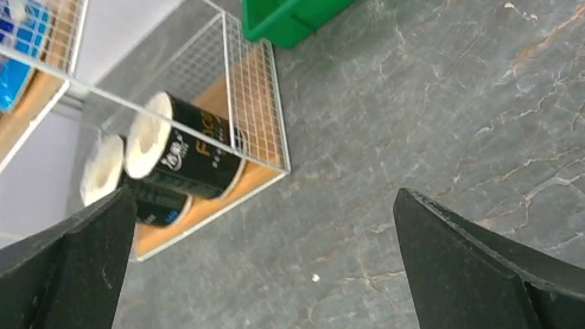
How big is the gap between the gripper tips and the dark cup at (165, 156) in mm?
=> 342mm
